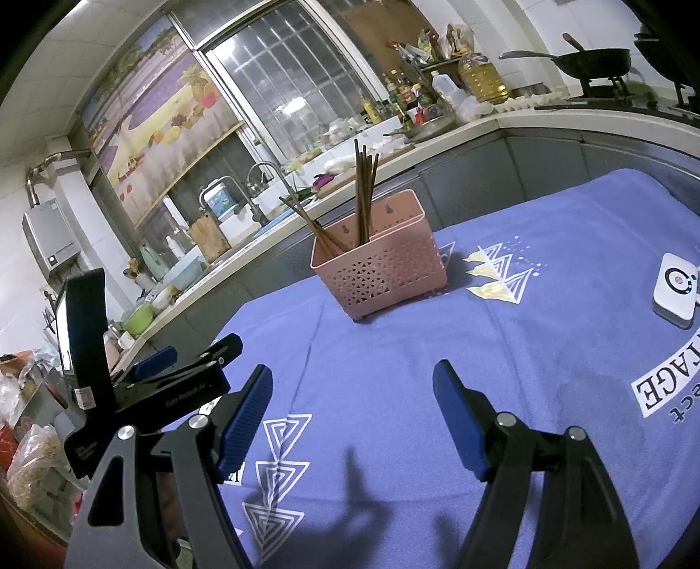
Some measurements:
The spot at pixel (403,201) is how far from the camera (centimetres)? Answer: 37.3cm
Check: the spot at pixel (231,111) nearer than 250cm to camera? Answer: Yes
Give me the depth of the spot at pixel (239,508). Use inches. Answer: 9.2in
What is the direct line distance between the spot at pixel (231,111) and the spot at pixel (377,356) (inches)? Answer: 60.0in
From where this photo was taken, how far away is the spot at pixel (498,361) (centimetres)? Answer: 22.5cm
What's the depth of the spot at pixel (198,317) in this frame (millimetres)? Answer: 1046mm
